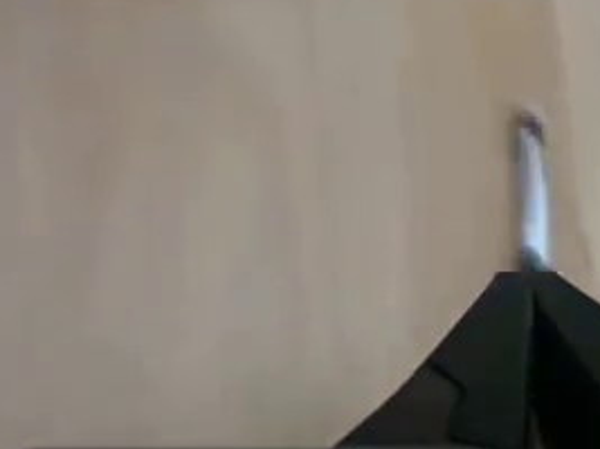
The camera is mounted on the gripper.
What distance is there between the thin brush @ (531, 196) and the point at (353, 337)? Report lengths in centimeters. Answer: 5.5
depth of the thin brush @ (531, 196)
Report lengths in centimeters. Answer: 16.3
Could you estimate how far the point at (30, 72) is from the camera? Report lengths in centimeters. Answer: 14.4
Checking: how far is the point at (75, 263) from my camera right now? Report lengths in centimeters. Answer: 13.5
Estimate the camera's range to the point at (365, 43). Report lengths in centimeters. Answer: 16.6
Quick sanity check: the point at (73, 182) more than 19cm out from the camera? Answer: No.
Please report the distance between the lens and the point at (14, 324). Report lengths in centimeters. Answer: 13.0
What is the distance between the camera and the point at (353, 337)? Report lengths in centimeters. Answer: 14.2
